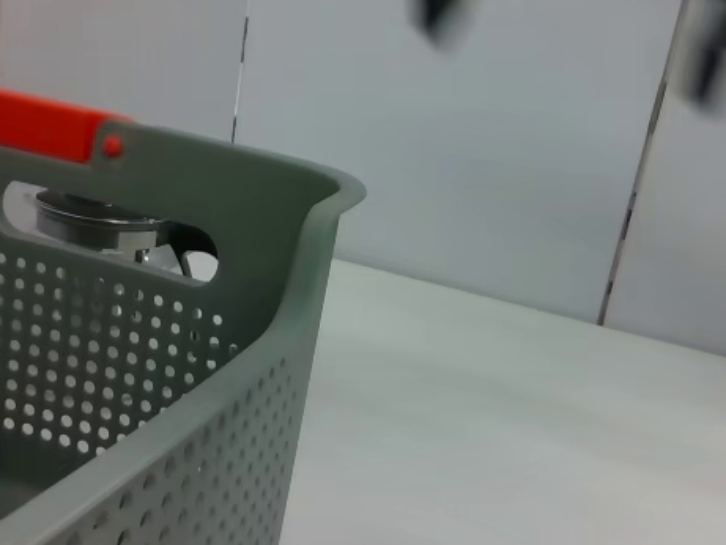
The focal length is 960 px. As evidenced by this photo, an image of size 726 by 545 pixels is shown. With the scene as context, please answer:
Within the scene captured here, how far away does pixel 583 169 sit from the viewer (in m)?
0.848

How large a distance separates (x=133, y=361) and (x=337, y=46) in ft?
1.761

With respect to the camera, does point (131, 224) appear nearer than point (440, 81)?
Yes

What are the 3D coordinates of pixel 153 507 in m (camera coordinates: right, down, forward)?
(-0.052, 0.059, 0.239)

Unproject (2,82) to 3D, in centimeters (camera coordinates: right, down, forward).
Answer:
(-22.2, -11.7, 58.8)

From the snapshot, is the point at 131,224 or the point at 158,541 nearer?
the point at 158,541

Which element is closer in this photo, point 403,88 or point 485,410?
point 485,410

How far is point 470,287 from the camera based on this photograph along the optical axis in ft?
2.975

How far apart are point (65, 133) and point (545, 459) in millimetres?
351

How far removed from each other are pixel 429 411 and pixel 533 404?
0.086 meters

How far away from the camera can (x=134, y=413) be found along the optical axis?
16.94 inches

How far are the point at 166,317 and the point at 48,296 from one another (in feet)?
0.197

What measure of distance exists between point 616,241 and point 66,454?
557mm

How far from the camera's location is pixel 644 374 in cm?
77.2

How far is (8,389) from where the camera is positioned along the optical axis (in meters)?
0.447

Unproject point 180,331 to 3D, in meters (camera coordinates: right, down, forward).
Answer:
(-0.079, 0.026, 0.414)

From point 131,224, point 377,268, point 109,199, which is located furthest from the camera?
point 377,268

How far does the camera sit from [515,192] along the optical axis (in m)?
0.872

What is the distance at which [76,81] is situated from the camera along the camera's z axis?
2.178ft

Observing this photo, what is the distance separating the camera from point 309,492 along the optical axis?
51.1 centimetres

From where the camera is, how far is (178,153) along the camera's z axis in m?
0.398

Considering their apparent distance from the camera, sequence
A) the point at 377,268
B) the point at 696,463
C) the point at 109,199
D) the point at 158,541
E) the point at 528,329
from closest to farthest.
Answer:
the point at 158,541 < the point at 109,199 < the point at 696,463 < the point at 528,329 < the point at 377,268

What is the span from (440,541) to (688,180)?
0.464m
